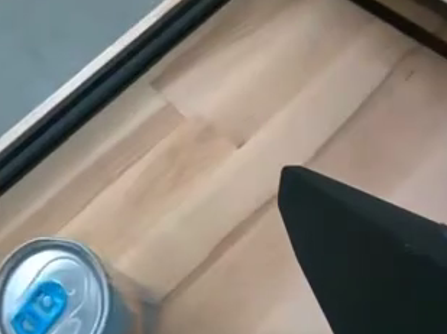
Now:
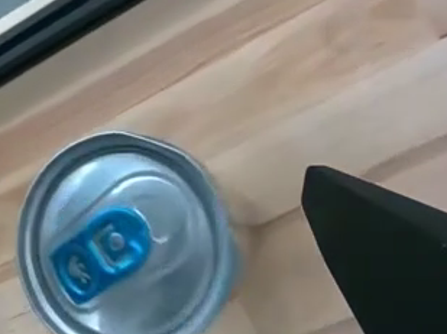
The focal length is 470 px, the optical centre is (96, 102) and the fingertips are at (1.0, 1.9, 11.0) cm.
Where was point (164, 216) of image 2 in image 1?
[70, 279]
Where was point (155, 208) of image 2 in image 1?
[66, 276]
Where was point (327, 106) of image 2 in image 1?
[181, 207]
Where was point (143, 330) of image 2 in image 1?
out of view
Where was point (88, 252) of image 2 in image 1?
[33, 310]
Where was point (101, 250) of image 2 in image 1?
[40, 308]
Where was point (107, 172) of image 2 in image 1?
[37, 262]
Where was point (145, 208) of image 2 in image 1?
[60, 277]
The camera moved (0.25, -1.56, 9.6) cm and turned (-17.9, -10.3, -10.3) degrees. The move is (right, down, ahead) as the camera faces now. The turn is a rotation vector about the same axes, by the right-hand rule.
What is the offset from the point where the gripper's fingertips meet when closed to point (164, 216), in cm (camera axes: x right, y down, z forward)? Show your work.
Match in image 1: (70, 279)
Lens distortion: small
Without the rotation = (70, 279) rotated by (17.9, 10.3, 10.3) degrees = (137, 125)
Disparity in y = 125 - 216 = -91 px
Pixels from centre = 125 - 102 = 23 px
Depth = (focal length × move down - pixels from centre × move ahead) / disparity = (470 × (-1.56) - 23 × 9.6) / (-91) = (-733.2 - 220.8) / (-91) = -954 / (-91) = 10.5 cm
Right of the camera = (x - centre x) × depth / focal length = (164 - 96) × 10.5 / 470 = 1.5 cm
Down from the camera = (y - centre y) × depth / focal length = (216 - 102) × 10.5 / 470 = 2.5 cm
From the fingertips = (right, down, depth) - fingertips = (1.5, 2.5, 10.5) - (1.0, 1.9, 11.0) = (0.5, 0.6, -0.5) cm
Would closing now pinch that exact spot? yes
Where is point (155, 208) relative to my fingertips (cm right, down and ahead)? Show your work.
Match in image 1: (66, 276)
Lens distortion: small
Without the rotation = (66, 276) rotated by (17.9, 10.3, 10.3) degrees = (134, 122)
Disparity in y = 122 - 208 = -86 px
Pixels from centre = 122 - 102 = 20 px
Depth = (focal length × move down - pixels from centre × move ahead) / disparity = (470 × (-1.56) - 20 × 9.6) / (-86) = (-733.2 - 192) / (-86) = -925.2 / (-86) = 10.8 cm
Right of the camera = (x - centre x) × depth / focal length = (155 - 96) × 10.8 / 470 = 1.4 cm
Down from the camera = (y - centre y) × depth / focal length = (208 - 102) × 10.8 / 470 = 2.4 cm
From the fingertips = (right, down, depth) - fingertips = (1.4, 2.4, 10.8) - (1.0, 1.9, 11.0) = (0.4, 0.5, -0.2) cm
Would closing now pinch that exact spot? yes
